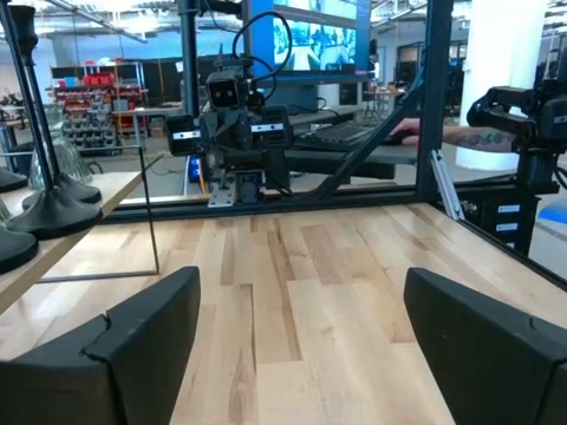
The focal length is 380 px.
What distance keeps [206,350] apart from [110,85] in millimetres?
3253

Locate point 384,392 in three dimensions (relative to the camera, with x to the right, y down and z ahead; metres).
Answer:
(0.070, 0.125, 0.266)

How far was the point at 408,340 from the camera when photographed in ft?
1.032

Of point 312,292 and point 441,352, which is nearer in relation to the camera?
point 441,352

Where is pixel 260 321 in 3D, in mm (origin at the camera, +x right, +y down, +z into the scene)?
(-21, 98, 342)

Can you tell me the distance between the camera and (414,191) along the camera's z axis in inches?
25.01

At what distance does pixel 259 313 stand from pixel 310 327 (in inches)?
2.00

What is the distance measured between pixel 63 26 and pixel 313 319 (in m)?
3.504

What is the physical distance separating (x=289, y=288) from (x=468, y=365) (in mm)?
316

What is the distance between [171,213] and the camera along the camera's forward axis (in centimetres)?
58.4

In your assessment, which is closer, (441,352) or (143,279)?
(441,352)

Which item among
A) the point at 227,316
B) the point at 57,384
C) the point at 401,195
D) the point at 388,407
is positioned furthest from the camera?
the point at 401,195

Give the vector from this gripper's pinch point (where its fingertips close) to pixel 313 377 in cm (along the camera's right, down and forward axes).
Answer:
(1.6, 10.1, 17.1)

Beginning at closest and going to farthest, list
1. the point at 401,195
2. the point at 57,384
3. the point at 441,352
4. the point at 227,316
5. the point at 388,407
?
the point at 57,384
the point at 441,352
the point at 388,407
the point at 227,316
the point at 401,195

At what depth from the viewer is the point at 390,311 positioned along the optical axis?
13.79 inches

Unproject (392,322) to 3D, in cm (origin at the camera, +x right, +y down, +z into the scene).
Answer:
(9.5, 9.6, 33.6)

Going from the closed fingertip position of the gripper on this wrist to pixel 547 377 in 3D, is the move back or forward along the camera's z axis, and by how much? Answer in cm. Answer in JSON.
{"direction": "back", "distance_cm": 4.9}

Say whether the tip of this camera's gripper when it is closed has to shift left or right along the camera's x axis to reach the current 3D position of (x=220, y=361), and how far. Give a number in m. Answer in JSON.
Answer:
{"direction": "left", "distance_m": 0.056}

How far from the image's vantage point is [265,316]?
0.348 meters

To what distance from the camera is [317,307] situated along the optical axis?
0.359 m

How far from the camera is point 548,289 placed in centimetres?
37.4

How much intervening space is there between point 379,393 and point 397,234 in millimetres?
266

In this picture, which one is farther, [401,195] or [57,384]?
[401,195]

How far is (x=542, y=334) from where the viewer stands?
68 mm

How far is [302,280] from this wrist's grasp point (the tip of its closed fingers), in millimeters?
299

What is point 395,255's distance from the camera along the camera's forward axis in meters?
0.449

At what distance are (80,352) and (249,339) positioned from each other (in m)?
0.275
